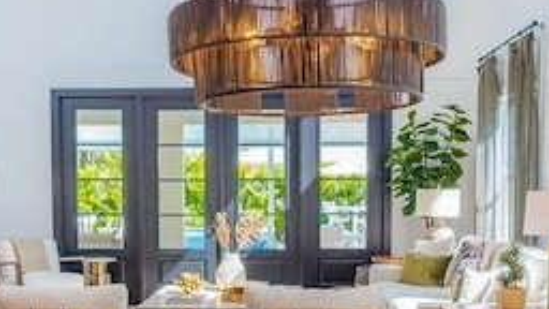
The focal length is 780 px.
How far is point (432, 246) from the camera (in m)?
6.96
